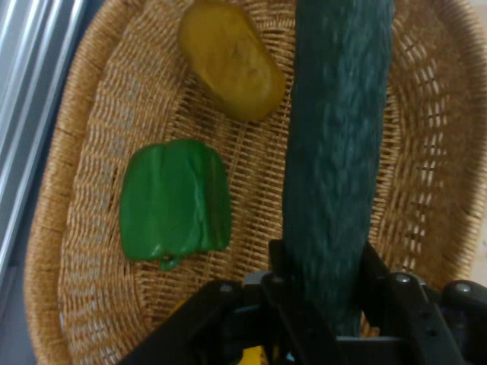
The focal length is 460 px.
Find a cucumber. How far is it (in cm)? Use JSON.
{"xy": [338, 152], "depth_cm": 14.0}
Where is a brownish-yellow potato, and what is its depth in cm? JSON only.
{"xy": [230, 60], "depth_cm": 29.4}
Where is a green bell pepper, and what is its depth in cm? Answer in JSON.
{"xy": [176, 201], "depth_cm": 28.9}
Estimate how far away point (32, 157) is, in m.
0.398
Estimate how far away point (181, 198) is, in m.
0.289
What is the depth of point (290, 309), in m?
0.115
